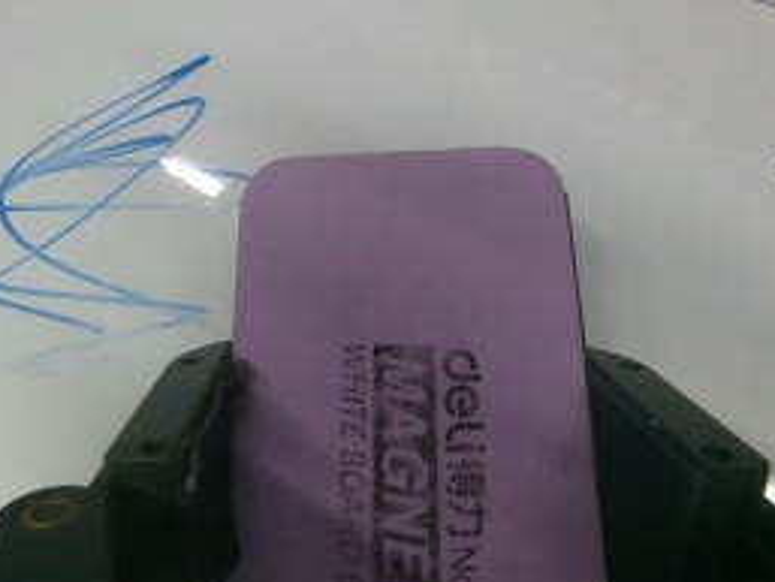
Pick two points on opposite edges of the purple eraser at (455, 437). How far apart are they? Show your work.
Physical size ≈ 4.7 cm
Opposite edges: (236, 437), (589, 437)
Size in the image = 589 − 236 = 353 px
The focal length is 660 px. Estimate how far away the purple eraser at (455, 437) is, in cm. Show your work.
Depth = focal length × physical size / size in the image = 660 × 4.7 / 353 = 8.8 cm
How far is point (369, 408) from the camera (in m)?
0.088
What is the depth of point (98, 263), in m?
0.131
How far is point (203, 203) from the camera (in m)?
0.134
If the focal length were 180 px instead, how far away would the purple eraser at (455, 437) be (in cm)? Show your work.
Depth = focal length × physical size / size in the image = 180 × 4.7 / 353 = 2.4 cm
